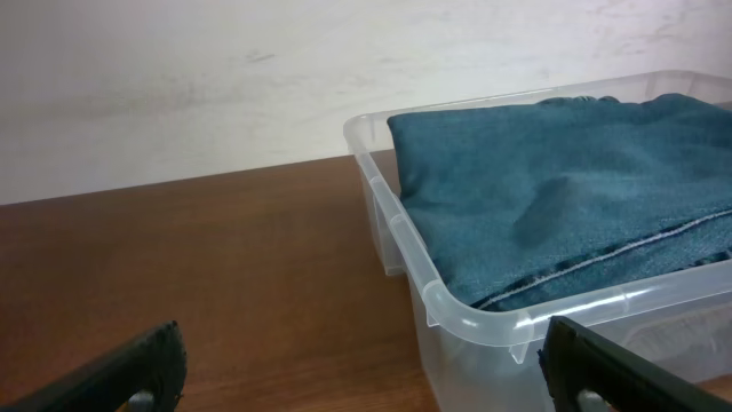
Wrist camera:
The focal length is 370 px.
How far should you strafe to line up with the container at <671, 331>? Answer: Right: 16.2 cm.
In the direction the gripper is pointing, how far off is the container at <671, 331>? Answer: 7.5 cm.
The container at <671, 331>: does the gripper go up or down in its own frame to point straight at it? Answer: Down.
